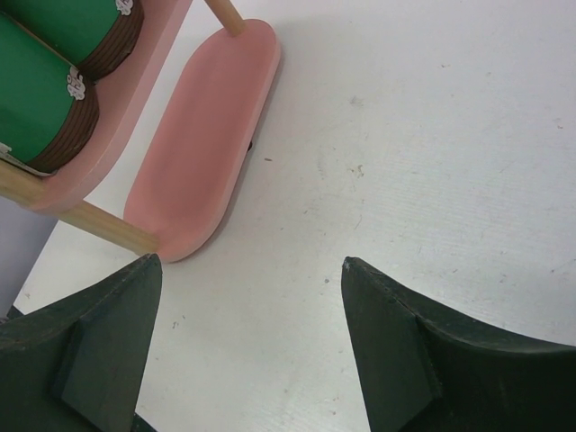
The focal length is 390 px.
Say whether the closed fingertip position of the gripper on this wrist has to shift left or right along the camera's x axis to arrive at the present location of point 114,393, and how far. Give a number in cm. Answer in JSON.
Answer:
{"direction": "left", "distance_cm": 3.0}

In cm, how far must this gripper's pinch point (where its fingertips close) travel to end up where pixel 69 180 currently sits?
27.6

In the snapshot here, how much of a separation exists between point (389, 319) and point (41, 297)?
0.681m

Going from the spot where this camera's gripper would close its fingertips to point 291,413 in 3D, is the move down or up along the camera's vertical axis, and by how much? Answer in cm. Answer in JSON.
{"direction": "down", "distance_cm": 16.9}

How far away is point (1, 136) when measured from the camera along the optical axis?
30.7cm

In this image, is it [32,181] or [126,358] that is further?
[32,181]

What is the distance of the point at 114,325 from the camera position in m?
0.097

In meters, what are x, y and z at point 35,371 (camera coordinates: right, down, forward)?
(-0.042, 0.026, 0.061)

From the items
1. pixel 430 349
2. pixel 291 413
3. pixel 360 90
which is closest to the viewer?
pixel 430 349

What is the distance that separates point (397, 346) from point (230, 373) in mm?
357

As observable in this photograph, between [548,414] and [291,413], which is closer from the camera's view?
[548,414]

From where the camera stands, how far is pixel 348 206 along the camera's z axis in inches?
16.91

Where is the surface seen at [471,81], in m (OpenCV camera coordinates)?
(0.192, -0.142, 0.425)

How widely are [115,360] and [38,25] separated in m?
0.360

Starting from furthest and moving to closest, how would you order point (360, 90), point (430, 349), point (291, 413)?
point (360, 90) → point (291, 413) → point (430, 349)

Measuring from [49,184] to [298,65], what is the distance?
0.361 meters

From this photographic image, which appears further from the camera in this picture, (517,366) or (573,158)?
(573,158)

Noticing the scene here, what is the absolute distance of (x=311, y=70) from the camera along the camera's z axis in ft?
1.760

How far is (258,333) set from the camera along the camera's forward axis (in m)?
0.417

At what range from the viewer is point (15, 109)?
0.300m

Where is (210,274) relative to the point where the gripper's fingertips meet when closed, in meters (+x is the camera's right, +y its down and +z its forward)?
(-0.082, 0.053, 0.328)

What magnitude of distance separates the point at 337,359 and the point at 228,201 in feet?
0.750

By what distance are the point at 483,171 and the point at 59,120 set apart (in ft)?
1.287

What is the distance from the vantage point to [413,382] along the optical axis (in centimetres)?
8.5

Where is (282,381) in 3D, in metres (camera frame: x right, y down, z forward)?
(-0.006, 0.163, 0.385)

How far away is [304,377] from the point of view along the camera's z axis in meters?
0.377

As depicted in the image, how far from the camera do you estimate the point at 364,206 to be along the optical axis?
422mm
